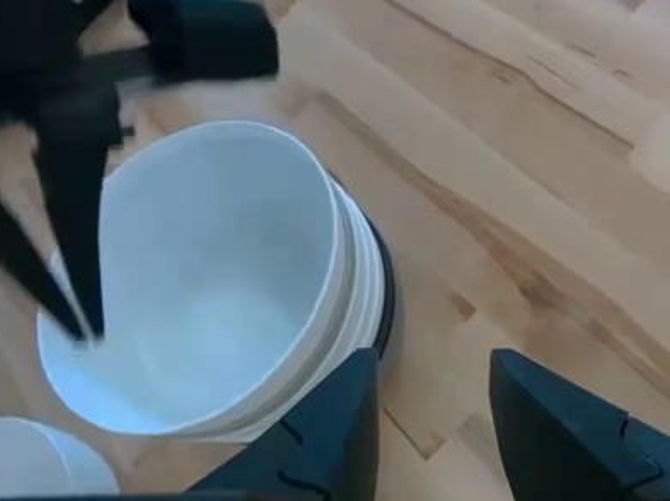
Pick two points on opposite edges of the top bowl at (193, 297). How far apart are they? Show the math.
Actual span ≈ 15.7 cm
Edges: (64, 402), (334, 183)
Span in pixels = √((334 − 64)² + (402 − 183)²) = 348 px
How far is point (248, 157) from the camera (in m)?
0.283
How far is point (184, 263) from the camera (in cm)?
32.0
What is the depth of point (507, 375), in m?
0.095
